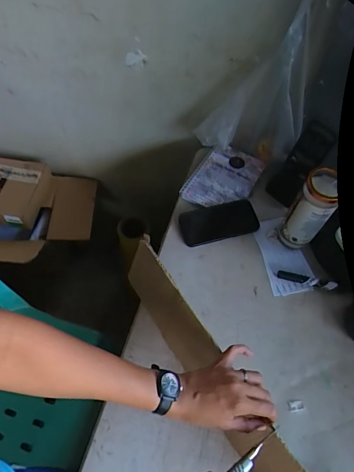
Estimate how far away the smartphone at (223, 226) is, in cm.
78.4
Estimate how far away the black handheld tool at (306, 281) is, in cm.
72.9
